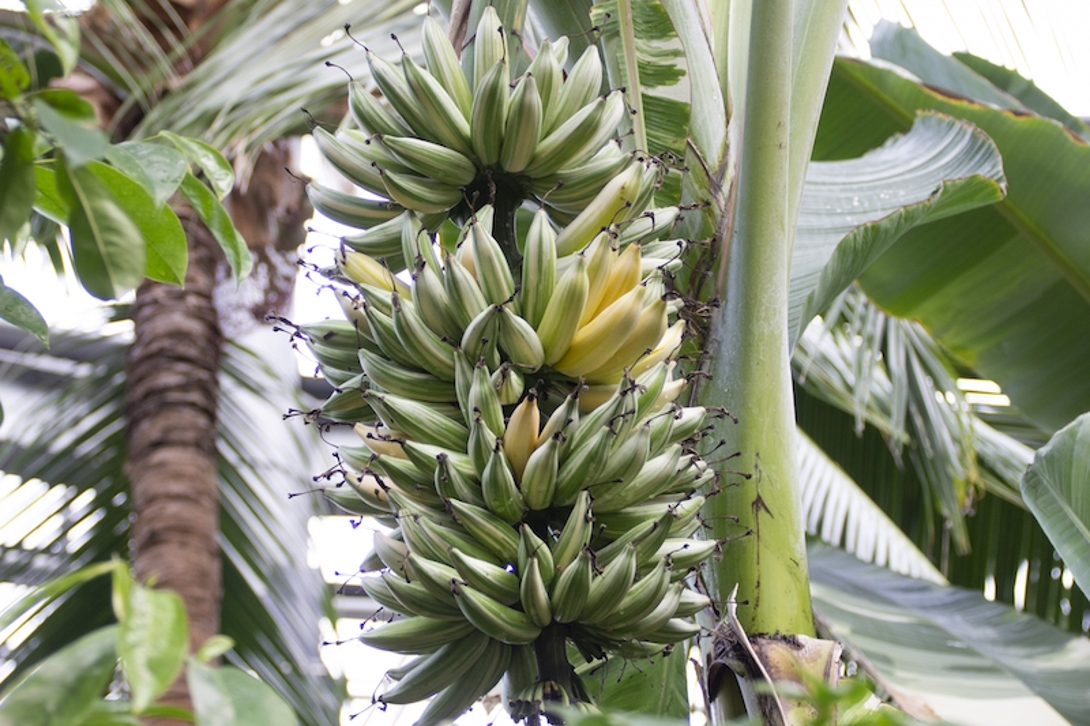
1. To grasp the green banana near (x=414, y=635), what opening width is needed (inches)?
about 1.6 inches
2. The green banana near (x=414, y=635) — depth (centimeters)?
about 171.5 centimeters
